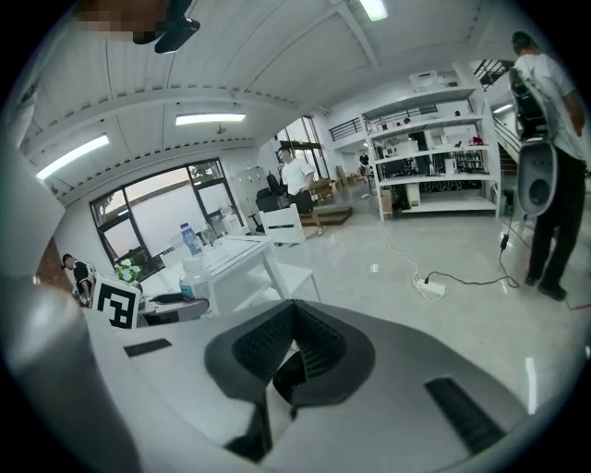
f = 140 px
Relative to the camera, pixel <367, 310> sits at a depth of 0.9 meters.
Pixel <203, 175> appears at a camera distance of 3.3 meters.
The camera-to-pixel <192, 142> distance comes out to 2.6 meters.
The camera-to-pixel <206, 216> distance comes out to 3.4 meters.
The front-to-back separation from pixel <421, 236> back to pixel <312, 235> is 1.3 meters.
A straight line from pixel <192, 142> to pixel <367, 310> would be 4.5 meters long.
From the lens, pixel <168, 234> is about 2.7 meters away.
